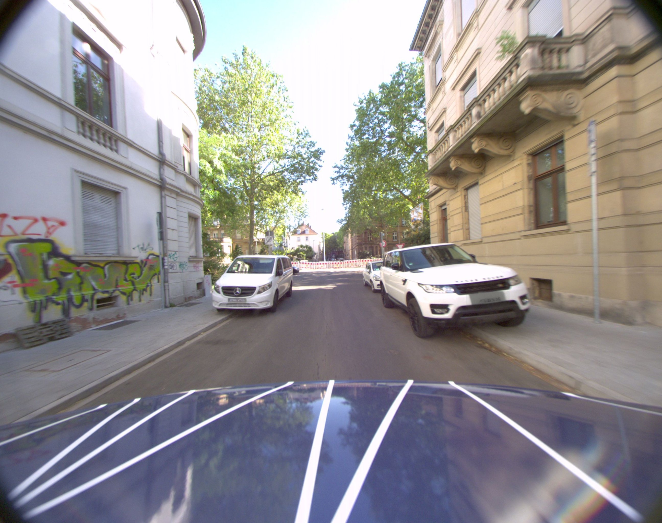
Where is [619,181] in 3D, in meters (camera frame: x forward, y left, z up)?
(4.13, -5.10, 1.47)

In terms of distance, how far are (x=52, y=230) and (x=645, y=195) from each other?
11.5 meters

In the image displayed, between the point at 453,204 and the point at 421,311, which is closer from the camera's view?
the point at 421,311

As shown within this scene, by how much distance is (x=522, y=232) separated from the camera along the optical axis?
6.32 meters

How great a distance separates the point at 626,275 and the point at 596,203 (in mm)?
1358

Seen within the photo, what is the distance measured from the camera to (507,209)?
6.80 metres

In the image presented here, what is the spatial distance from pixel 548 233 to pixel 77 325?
11.5 meters

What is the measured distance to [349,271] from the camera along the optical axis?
91.2ft

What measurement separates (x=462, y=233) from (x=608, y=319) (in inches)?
215

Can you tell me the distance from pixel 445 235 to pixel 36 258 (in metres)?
14.0

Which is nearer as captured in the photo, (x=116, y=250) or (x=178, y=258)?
(x=116, y=250)

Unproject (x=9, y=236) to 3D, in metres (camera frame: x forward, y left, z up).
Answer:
(4.35, 6.03, 0.52)

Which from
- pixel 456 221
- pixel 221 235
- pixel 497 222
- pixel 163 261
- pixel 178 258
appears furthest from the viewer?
pixel 221 235

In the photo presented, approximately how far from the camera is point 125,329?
19.8ft

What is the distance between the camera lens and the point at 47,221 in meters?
4.93

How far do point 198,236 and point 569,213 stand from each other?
1245 centimetres

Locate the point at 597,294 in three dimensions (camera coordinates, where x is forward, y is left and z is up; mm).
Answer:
(4372, -4987, -578)

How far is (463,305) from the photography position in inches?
149

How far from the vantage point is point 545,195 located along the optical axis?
20.1 ft

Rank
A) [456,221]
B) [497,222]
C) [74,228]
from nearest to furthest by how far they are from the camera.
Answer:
1. [74,228]
2. [497,222]
3. [456,221]

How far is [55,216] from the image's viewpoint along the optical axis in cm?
505

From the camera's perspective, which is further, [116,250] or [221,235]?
[221,235]

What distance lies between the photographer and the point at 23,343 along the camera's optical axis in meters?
4.31
